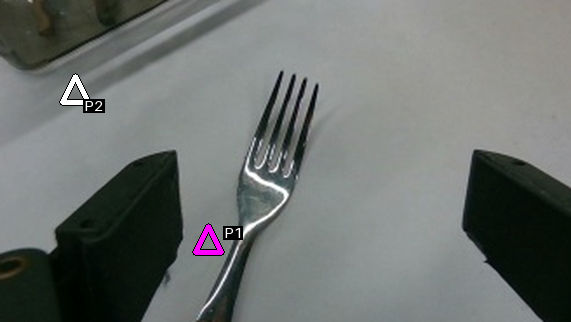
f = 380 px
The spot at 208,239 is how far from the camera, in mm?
About 160 mm.
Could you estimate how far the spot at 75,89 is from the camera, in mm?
About 175 mm.
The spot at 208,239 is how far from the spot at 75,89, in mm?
About 93 mm.
